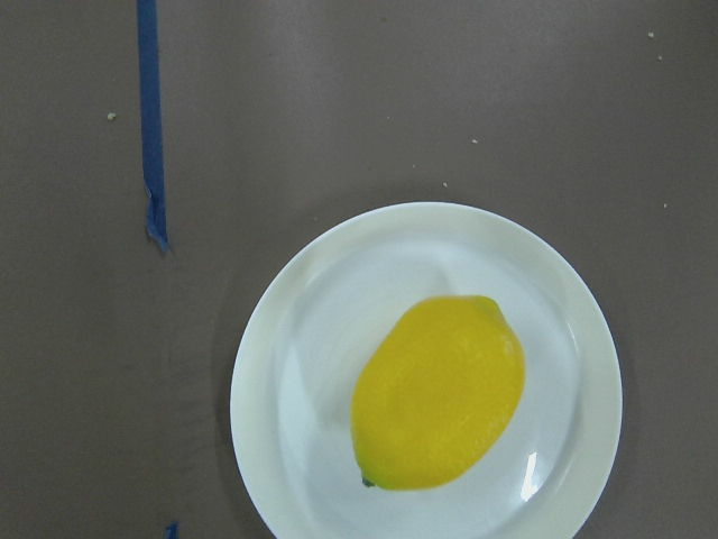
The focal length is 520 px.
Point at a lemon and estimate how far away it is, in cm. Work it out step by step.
Pixel: (438, 393)
Endpoints: (353, 393), (521, 393)
Apparent size = 521 − 353 = 168 px
Real size ≈ 6.8 cm
Depth = focal length × real size ÷ apparent size = 520 × 6.8 ÷ 168 = 21.0 cm
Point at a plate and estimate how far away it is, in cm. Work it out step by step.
Pixel: (325, 313)
Endpoints: (235, 370), (618, 370)
Apparent size = 618 − 235 = 383 px
Real size ≈ 18.1 cm
Depth = focal length × real size ÷ apparent size = 520 × 18.1 ÷ 383 = 24.6 cm
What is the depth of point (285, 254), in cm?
26.0
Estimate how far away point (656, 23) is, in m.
0.277
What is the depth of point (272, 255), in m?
0.260
